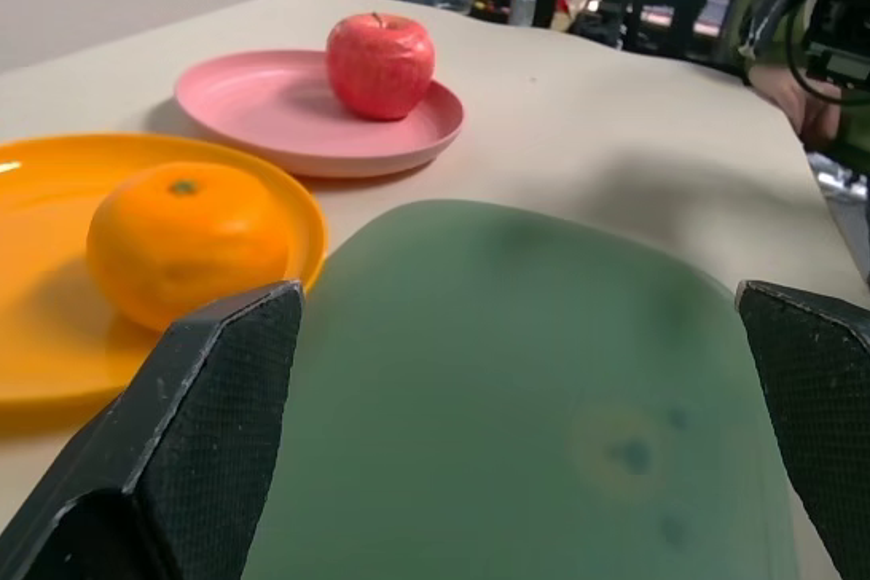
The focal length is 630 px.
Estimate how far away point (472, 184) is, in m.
0.40
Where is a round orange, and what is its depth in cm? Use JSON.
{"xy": [187, 236], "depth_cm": 23.0}
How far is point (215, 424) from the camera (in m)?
0.07
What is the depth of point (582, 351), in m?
0.28
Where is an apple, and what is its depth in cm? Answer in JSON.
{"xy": [378, 58], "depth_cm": 43.0}
